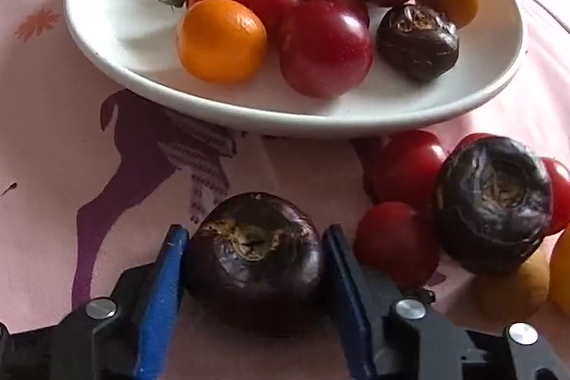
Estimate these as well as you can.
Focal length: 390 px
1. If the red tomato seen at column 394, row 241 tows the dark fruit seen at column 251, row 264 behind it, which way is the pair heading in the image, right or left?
Right
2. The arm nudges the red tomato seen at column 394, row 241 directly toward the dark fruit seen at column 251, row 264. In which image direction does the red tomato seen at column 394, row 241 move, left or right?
Left
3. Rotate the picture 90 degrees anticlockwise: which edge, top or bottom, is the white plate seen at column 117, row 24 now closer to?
Bottom
